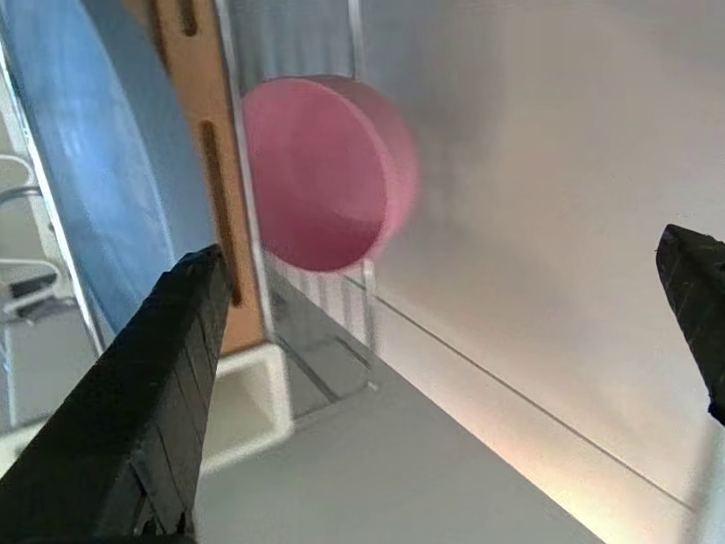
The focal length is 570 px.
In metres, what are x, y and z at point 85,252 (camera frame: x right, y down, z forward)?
(-0.150, -0.010, 0.320)

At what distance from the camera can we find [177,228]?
0.778ft

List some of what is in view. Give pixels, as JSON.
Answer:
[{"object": "plate", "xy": [97, 161]}]

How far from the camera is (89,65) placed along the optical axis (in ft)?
0.783

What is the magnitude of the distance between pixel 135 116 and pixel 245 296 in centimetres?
15.6

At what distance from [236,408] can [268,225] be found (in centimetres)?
13.1

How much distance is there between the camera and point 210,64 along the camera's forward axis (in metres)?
0.312

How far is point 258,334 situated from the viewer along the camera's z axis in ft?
1.232

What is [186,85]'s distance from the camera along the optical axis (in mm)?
314

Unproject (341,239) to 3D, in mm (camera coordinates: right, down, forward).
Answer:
(-13, -20, 355)

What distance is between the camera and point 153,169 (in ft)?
0.751

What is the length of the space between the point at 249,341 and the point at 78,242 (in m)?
0.116

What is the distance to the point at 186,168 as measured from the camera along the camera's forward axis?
0.775ft

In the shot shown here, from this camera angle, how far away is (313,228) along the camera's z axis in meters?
0.364

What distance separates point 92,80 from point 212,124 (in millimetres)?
86
